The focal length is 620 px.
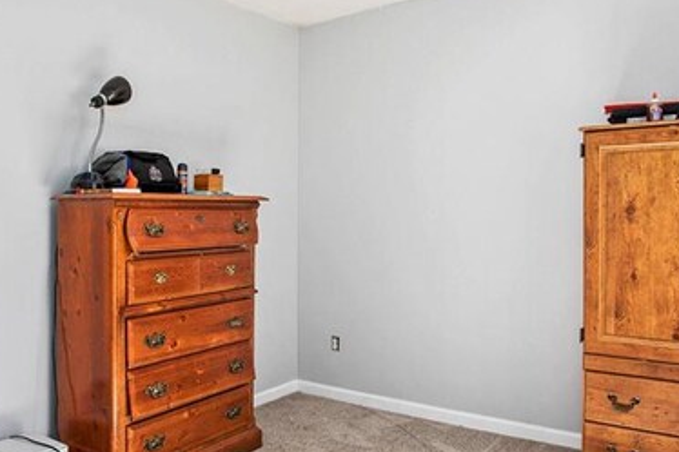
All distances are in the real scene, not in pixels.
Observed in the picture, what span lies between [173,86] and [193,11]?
1.52 ft

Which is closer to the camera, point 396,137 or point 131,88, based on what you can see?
point 131,88

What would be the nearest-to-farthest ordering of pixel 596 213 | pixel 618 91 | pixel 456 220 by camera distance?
pixel 596 213
pixel 618 91
pixel 456 220

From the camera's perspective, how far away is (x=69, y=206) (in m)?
2.72

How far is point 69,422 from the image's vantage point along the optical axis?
2.73m

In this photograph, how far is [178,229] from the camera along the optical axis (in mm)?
2754

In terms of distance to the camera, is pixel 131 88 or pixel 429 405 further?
pixel 429 405

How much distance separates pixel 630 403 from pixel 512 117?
1.58 metres

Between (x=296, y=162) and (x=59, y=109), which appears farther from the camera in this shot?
(x=296, y=162)

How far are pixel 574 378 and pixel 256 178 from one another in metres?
2.17

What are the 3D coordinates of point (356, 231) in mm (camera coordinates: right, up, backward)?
(113, -33, -3959)

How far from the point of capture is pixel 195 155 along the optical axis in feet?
11.5

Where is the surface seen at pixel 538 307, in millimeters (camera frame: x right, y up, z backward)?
(1055, -432, -3255)

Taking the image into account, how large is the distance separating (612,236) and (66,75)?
252cm

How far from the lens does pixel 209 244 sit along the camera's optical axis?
2.91m

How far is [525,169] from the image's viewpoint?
3281 mm

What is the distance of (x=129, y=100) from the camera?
3.08 metres

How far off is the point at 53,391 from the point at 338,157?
2130mm

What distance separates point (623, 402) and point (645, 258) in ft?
1.92

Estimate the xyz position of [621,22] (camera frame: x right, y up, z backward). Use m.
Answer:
(1.39, 1.00, -2.98)

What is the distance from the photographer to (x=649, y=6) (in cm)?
291

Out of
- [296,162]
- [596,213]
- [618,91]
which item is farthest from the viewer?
[296,162]

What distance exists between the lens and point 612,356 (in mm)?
2505
